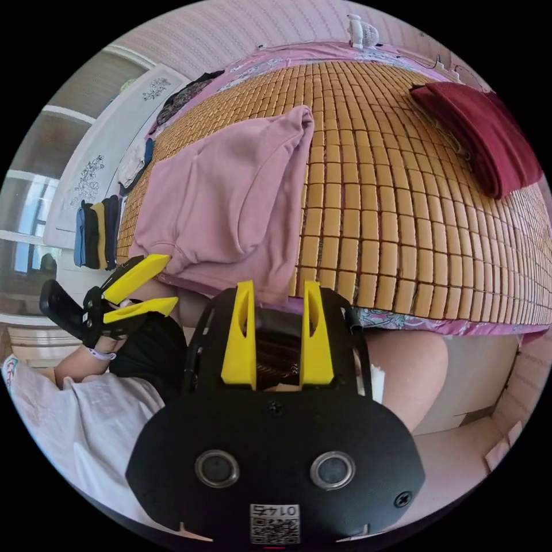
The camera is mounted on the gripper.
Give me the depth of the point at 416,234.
16.3 cm.
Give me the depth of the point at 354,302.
19.5 cm.
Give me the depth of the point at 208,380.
5.6 cm.
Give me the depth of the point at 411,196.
16.6 cm.
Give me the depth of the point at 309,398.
4.6 cm.
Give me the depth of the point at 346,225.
20.1 cm.
